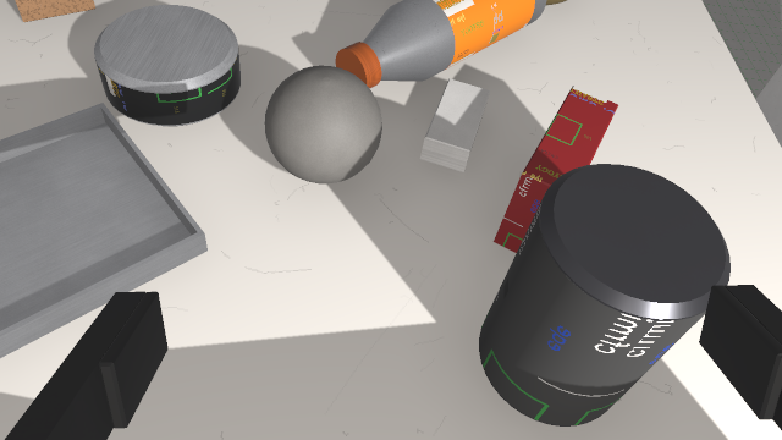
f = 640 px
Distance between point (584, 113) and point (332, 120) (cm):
14
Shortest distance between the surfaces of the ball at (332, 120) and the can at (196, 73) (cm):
4
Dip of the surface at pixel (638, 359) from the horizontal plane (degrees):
90
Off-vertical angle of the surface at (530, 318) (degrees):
0
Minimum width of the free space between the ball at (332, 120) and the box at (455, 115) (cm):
3
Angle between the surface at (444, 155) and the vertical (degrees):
0
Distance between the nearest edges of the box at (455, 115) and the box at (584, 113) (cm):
4
